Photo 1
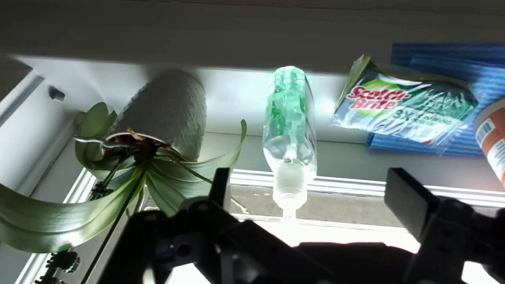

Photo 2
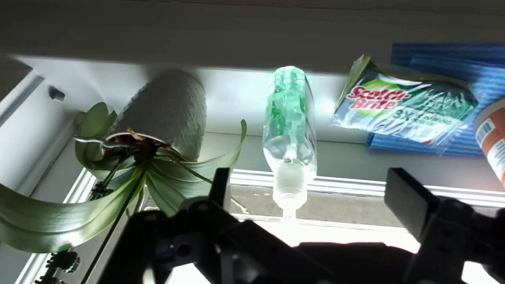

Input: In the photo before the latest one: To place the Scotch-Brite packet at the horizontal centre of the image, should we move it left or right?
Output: left
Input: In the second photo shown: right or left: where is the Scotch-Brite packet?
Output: right
